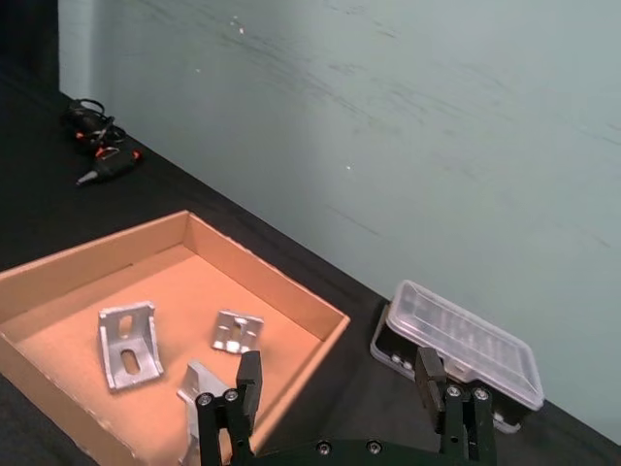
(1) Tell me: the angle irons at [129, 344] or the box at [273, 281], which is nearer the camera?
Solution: The angle irons.
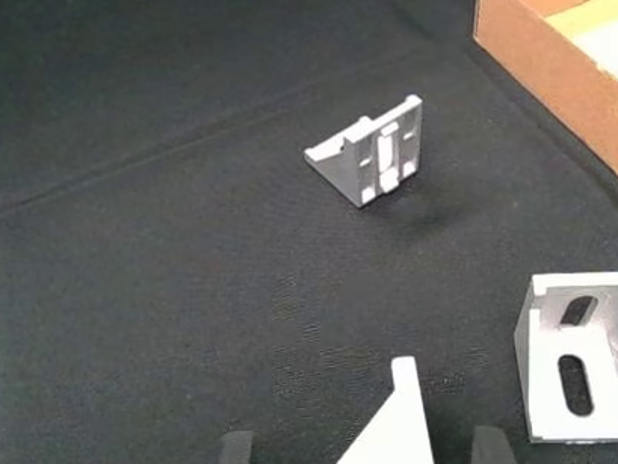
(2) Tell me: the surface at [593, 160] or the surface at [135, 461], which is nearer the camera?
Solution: The surface at [135, 461].
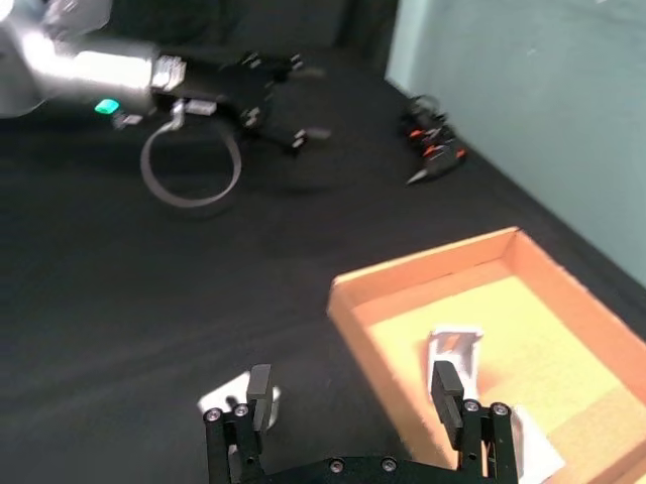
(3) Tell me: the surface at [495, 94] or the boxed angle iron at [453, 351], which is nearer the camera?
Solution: The boxed angle iron at [453, 351].
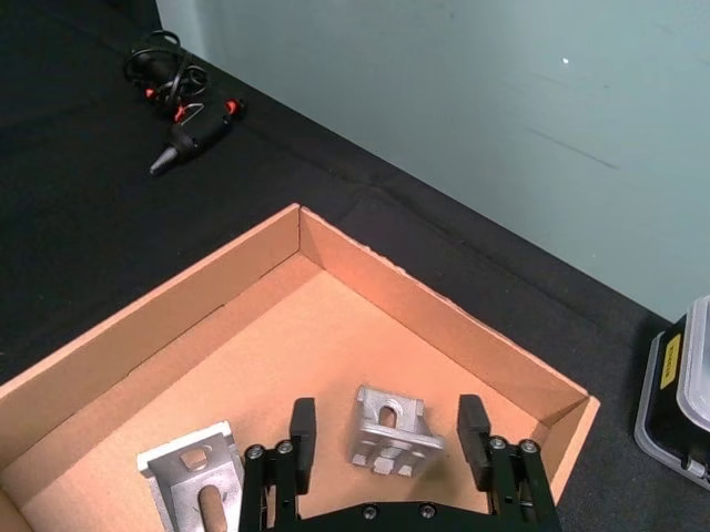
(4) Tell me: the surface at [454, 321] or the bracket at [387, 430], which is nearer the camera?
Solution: The bracket at [387, 430].
